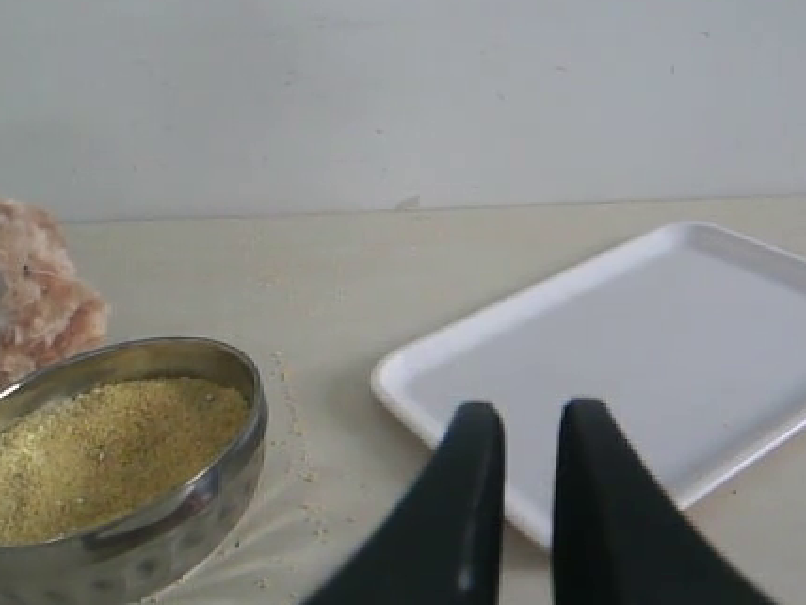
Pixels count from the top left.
Q1. If only the right half of the picture were kept, would the part of the round metal bowl located at x=112, y=564 be cropped out?
A. no
B. yes
A1. B.

Q2. Which way should the camera turn, right or left, for the round metal bowl located at x=112, y=564 to leave the frame before whatever is at the centre of the current view does?
A. left
B. right
A2. B.

Q3. With sorted(objs, key=lambda o: o.x), would the white tray located at x=718, y=342 appear before or after a detection at the image's centre column?
A. before
B. after
A3. B.

